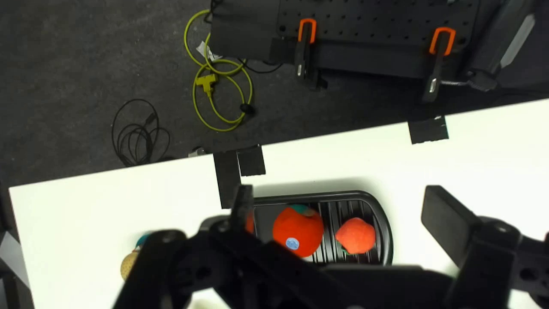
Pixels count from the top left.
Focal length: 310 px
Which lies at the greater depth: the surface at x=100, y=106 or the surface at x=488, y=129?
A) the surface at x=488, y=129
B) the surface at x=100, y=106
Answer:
B
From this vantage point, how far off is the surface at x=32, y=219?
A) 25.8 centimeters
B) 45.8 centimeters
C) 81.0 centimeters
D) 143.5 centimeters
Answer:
C
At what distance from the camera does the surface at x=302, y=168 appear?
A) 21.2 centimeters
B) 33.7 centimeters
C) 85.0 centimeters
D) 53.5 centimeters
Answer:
D
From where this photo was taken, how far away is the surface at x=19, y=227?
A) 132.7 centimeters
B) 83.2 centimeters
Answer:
B
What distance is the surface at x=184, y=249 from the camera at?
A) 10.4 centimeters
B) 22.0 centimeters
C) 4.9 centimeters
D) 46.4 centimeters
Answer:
A
